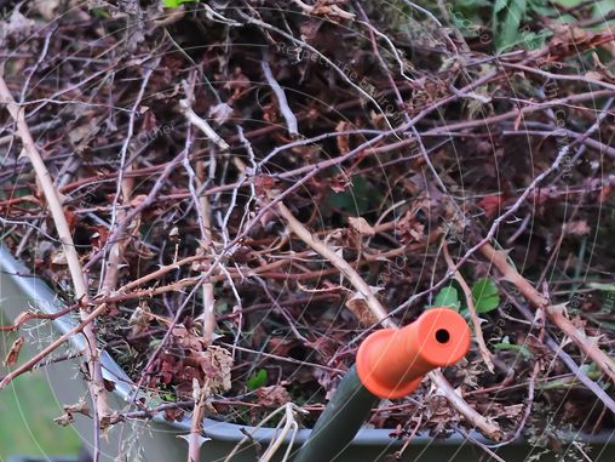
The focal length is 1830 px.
Q1. the camera and the orange handle grip @ (411,352) less than 0.8 m apart?
A1. no

Q2. depth of point (418,159)
Give it in m. Number only.
A2. 1.4

Q3. Point (331,73) is how far from the camera? Give it in m. Number only.
A3. 1.4

Q4. Say how far the orange handle grip @ (411,352) is from point (557,439). Give it in m. Number only.
A4. 0.2

Q5. Work out how far point (587,183) is from the camera's viewpoint. Give it in m. Number only.
A5. 1.4

Q6. Please tell me the depth of point (557,439) as seen from the camera. Give it in m. Number only.
A6. 1.3

Q7. How far is point (331,73) to point (418,159)? Give it in m. Number only.
A7. 0.1

